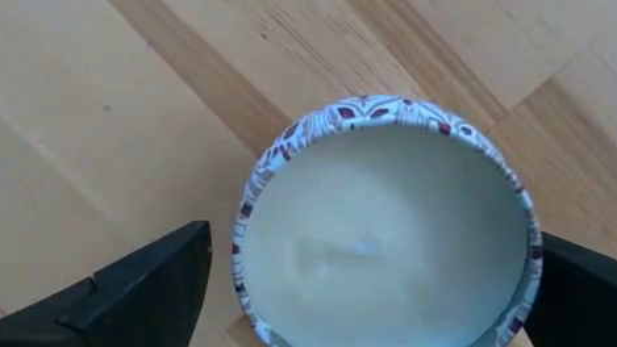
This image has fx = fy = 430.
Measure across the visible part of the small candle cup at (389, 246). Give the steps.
Real size ≈ 5.9 cm
Edge pixels: (233, 246), (541, 246)
Size in pixels = 541 - 233 = 308 px
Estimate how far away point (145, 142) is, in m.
0.114
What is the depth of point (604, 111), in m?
0.108
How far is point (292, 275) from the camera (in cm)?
9.0
